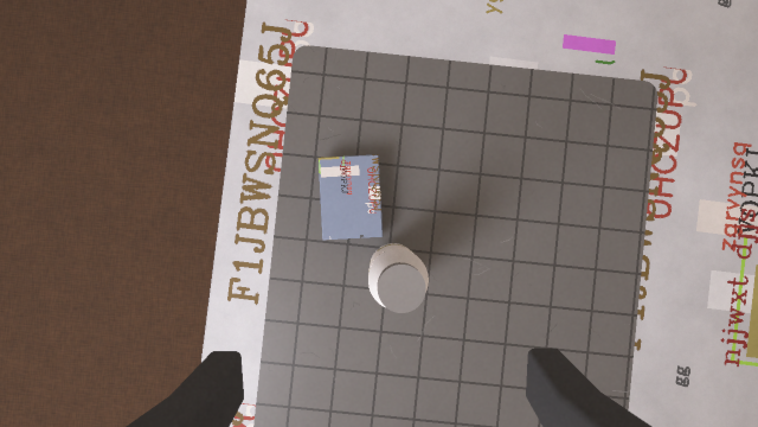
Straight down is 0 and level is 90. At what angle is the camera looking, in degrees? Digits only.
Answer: 1
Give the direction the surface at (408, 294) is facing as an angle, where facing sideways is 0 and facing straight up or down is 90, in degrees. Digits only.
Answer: 90
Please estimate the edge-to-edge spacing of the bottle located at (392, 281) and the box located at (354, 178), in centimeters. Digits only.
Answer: 0.8
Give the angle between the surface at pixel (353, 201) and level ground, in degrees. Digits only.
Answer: 0
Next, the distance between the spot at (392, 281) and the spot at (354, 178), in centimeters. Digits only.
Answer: 12.8
